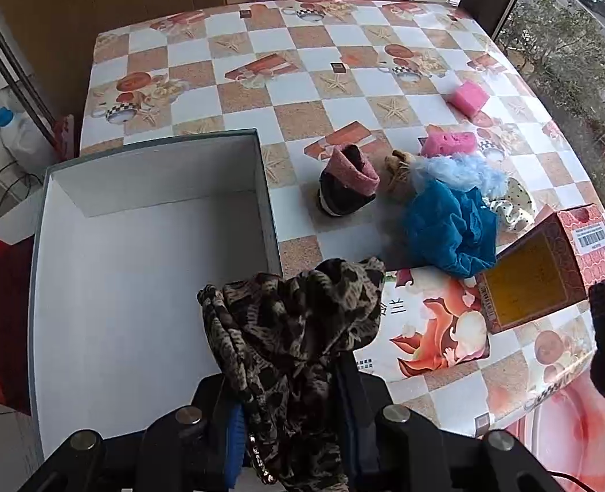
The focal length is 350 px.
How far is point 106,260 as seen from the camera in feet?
1.070

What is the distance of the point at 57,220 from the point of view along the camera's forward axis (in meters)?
0.278

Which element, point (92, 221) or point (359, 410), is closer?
point (359, 410)

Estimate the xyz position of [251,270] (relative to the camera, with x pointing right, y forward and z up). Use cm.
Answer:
(-5.0, 34.0, -2.4)

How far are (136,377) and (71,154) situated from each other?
782 millimetres

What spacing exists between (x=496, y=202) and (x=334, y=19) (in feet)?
1.380

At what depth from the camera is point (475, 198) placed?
11.52 inches

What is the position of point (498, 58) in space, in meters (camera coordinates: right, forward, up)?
(0.397, 0.559, 0.381)

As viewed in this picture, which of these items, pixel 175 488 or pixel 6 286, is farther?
pixel 6 286

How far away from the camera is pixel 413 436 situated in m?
0.068

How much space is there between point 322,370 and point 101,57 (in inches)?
23.43

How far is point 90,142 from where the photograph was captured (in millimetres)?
386

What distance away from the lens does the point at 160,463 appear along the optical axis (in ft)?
0.195

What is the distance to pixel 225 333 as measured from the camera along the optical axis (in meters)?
0.086

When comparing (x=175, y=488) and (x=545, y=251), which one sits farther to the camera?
(x=545, y=251)

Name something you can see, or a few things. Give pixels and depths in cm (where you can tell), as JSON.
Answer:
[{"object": "blue mesh puff", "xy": [448, 224]}, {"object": "empty grey-walled white box", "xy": [139, 270], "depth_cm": 32.8}, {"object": "leopard-print scarf", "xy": [299, 327], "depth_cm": 9.0}, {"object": "pink-cuffed dark sock", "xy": [348, 181], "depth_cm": 33.5}, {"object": "table", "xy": [299, 40], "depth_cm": 49.7}]

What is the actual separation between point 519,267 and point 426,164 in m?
0.136

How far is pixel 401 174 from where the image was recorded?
364 millimetres
